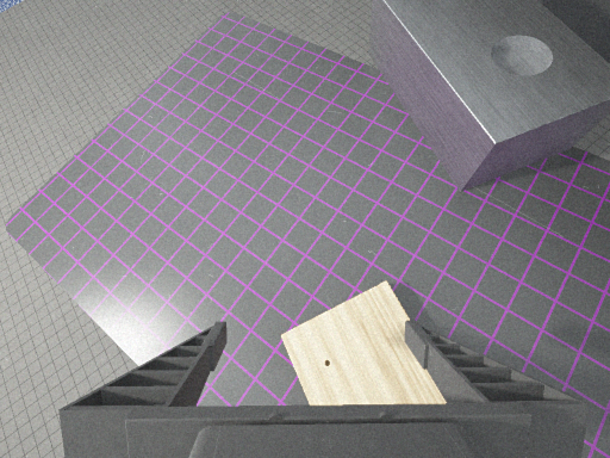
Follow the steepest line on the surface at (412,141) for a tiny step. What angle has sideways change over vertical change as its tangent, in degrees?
~90°

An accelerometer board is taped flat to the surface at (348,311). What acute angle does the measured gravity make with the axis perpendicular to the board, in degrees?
~0°

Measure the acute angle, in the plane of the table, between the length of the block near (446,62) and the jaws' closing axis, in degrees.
~70°

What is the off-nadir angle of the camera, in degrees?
~23°

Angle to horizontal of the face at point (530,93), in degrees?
~0°

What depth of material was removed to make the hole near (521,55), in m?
~0.012 metres

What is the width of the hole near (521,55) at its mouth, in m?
~0.046 metres

